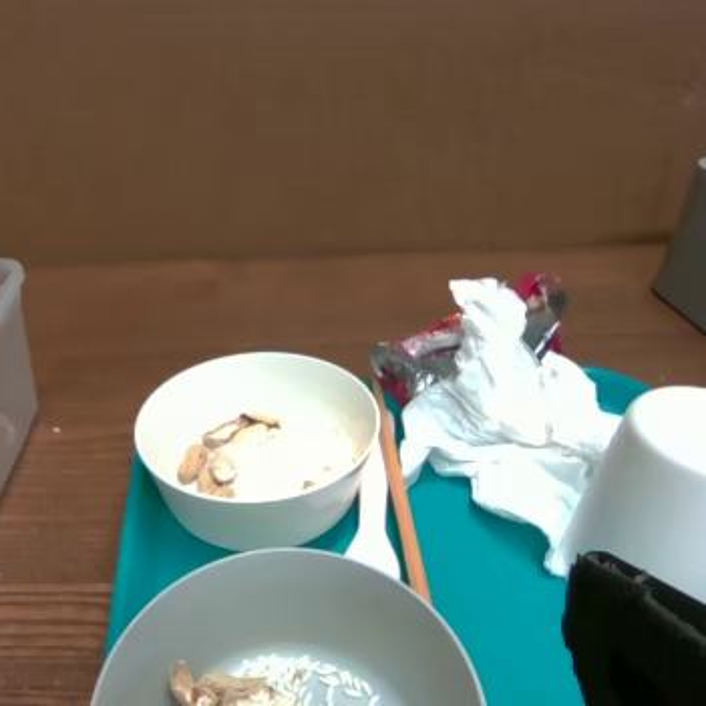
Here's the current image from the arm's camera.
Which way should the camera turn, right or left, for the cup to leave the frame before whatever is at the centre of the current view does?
Left
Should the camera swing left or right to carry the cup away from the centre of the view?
Left
